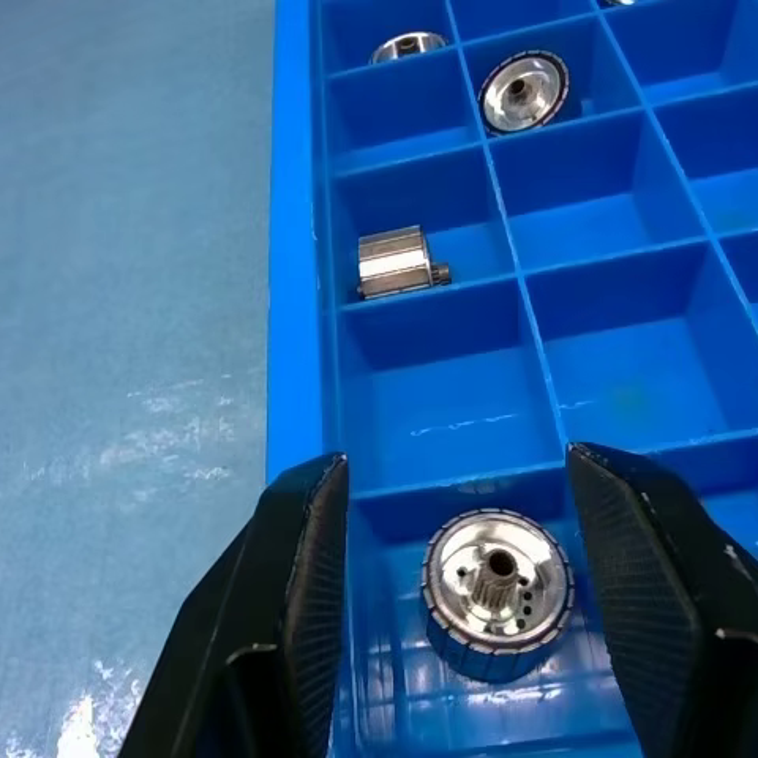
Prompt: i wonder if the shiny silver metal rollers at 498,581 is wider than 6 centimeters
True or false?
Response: False

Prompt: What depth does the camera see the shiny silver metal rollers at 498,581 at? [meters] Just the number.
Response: 0.14

